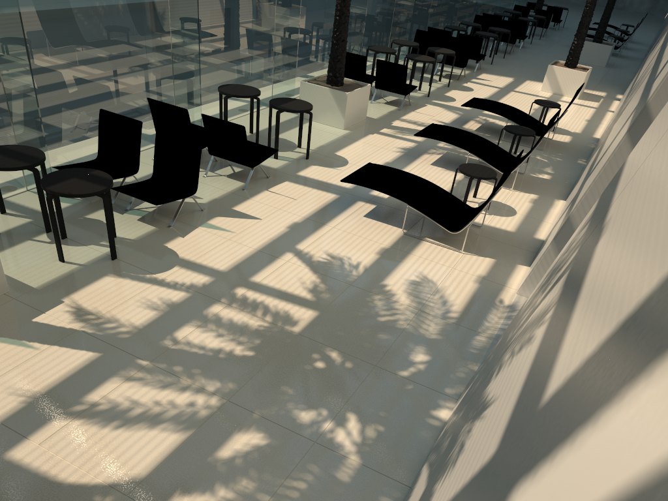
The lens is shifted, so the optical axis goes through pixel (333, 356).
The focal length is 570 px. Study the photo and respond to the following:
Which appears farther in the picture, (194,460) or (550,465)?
(194,460)

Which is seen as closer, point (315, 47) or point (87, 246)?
point (87, 246)

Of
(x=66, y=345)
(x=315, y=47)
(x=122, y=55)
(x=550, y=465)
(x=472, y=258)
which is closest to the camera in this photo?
(x=550, y=465)

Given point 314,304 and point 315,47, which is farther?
point 315,47

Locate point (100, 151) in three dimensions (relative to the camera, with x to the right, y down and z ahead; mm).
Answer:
(-3076, -2708, 7501)

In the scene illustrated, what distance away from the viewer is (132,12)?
7.58m

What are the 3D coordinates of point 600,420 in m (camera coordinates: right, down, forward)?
(0.49, 0.12, 1.04)

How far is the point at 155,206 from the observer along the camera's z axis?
23.8 ft

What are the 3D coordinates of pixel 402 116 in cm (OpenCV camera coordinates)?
(141, -498, 1180)

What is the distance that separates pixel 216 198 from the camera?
764 cm

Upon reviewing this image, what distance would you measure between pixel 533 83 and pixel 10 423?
16.4 meters

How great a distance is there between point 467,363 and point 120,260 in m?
3.81

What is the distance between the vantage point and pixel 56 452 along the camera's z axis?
4033mm

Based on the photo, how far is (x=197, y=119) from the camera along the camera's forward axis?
8.86 metres

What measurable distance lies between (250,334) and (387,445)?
176cm

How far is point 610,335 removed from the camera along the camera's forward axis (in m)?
1.34

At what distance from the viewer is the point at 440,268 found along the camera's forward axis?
6.82 metres

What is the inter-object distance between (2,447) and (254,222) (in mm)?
4174

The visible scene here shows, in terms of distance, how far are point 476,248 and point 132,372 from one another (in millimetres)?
4632

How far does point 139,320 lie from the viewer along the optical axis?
5342 mm

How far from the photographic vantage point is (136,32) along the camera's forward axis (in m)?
7.76

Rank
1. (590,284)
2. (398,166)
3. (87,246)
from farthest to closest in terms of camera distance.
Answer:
(398,166)
(87,246)
(590,284)

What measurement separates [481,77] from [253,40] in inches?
322
